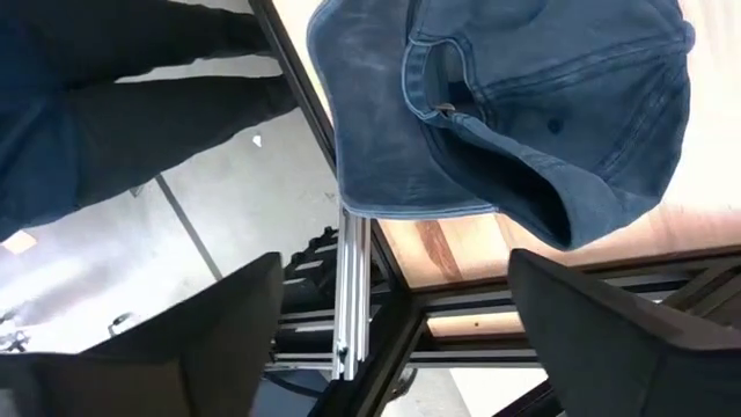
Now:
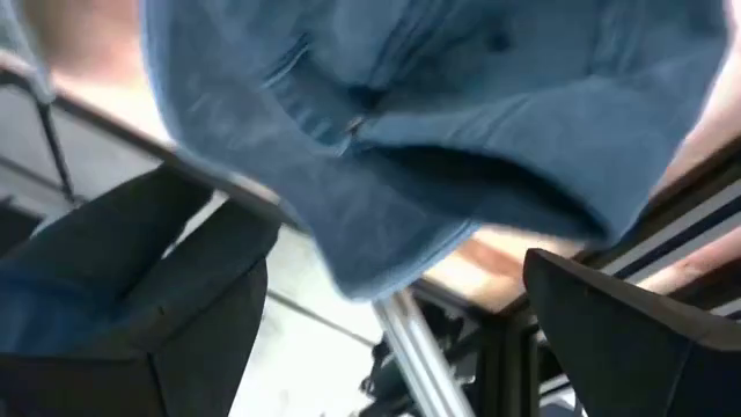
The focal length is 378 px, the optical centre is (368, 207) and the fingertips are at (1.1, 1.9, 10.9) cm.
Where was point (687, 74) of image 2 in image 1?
[637, 203]
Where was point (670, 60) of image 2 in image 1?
[633, 193]
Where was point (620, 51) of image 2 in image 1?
[611, 175]
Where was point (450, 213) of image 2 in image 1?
[477, 196]
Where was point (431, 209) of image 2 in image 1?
[465, 186]
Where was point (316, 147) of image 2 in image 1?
[409, 102]
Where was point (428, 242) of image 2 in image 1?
[452, 203]
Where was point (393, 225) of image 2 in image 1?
[425, 182]
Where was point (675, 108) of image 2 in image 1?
[624, 213]
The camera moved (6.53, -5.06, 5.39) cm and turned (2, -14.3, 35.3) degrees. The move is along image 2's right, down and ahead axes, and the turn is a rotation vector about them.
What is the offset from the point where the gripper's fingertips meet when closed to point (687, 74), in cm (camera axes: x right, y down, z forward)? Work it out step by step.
In image 1: (637, 203)
Lens distortion: small
With the camera's turn undone = (637, 203) rotated by (-2, 14.3, -35.3) degrees = (738, -7)
Disparity in y = -7 - 74 = -81 px
Pixels from centre = -7 - 207 = -214 px
Depth = (focal length * move down - pixels from centre * move ahead) / disparity = (378 * (-5.06) - (-214) * 5.39) / (-81) = (-1912.68 - (-1153.46)) / (-81) = -759.22 / (-81) = 9.4 cm
Right of the camera = (x - centre x) * depth / focal length = (687 - 368) * 9.4 / 378 = 7.9 cm
Down from the camera = (y - centre y) * depth / focal length = (74 - 207) * 9.4 / 378 = -3.3 cm
From the fingertips = (right, down, depth) - fingertips = (7.9, -3.3, 9.4) - (1.1, 1.9, 10.9) = (6.8, -5.2, -1.5) cm
Between the fingers? no
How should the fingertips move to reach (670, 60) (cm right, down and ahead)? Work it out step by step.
In image 1: (633, 193)
Lens distortion: small
With the camera's turn undone = (633, 193) rotated by (-2, 14.3, -35.3) degrees = (725, -13)
Disparity in y = -13 - 60 = -73 px
Pixels from centre = -13 - 207 = -220 px
Depth = (focal length * move down - pixels from centre * move ahead) / disparity = (378 * (-5.06) - (-220) * 5.39) / (-73) = (-1912.68 - (-1185.8)) / (-73) = -726.88 / (-73) = 10.0 cm
Right of the camera = (x - centre x) * depth / focal length = (670 - 368) * 10.0 / 378 = 8.0 cm
Down from the camera = (y - centre y) * depth / focal length = (60 - 207) * 10.0 / 378 = -3.9 cm
From the fingertips = (right, down, depth) - fingertips = (8.0, -3.9, 10.0) - (1.1, 1.9, 10.9) = (6.9, -5.8, -0.9) cm
Between the fingers? no
